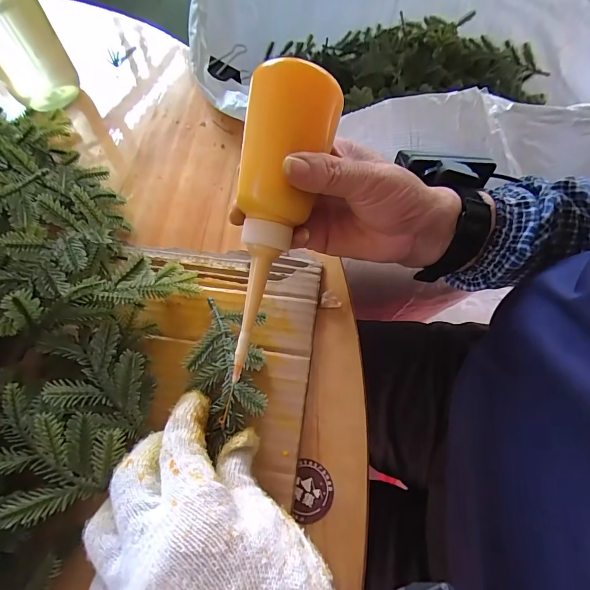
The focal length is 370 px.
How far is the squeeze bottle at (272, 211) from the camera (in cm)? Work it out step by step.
Endpoints: (286, 56), (236, 381)
Real size ~ 19.2 cm
Apparent size = sqrt((286 - 236)**2 + (381 - 56)**2) = 329 px
Distance = focal length * real size / apparent size = 370 * 19.2 / 329 = 21.6 cm
